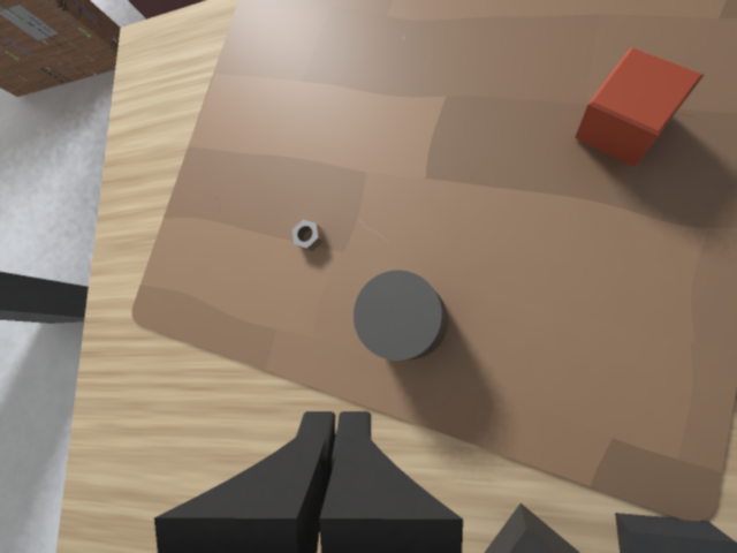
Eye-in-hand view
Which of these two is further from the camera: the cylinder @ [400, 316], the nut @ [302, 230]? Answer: nut
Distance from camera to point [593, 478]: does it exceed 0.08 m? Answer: Yes.
